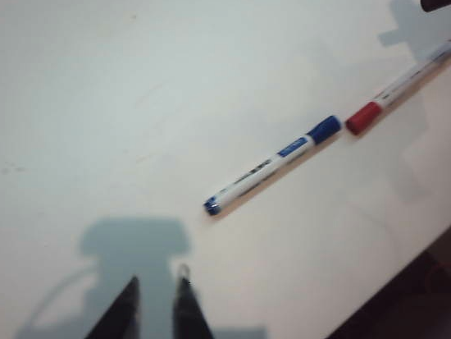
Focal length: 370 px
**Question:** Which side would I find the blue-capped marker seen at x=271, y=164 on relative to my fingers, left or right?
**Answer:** Right, no doubt.

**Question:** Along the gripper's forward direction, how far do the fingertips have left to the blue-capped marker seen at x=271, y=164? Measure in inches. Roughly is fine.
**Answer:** About 9 in.

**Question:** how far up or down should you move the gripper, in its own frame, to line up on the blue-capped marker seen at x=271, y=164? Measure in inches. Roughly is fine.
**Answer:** Shift 4 in down.

